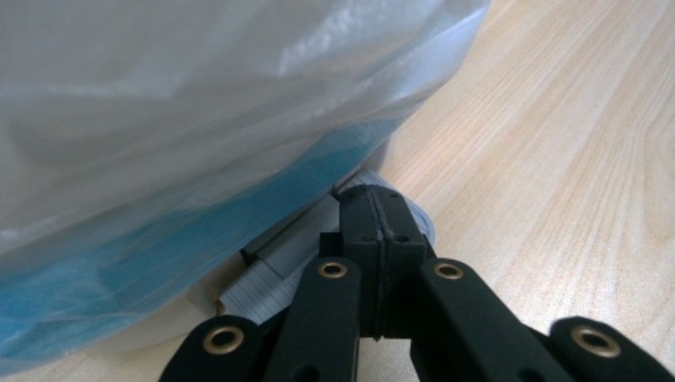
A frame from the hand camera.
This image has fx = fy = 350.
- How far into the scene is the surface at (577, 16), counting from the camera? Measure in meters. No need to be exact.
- Estimated at 0.23 m.
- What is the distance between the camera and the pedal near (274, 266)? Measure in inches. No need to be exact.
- Close to 4 in.
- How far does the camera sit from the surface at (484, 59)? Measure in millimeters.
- 200 mm.
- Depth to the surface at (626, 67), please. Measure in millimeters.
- Around 194 mm.
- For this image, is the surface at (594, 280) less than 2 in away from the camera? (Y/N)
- N
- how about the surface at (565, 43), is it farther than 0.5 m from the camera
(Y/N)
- N
